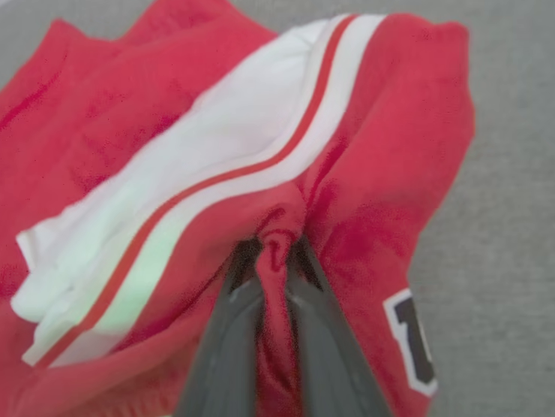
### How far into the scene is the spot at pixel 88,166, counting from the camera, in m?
0.218 metres, roughly.

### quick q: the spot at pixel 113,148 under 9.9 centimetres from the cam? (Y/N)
N

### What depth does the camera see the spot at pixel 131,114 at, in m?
It's about 0.216 metres away.

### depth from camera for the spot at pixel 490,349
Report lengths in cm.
I'd say 15.1 centimetres.

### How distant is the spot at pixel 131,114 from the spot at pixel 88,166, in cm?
Roughly 4.0 centimetres in a straight line.

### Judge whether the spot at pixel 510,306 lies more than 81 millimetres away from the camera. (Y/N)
Y

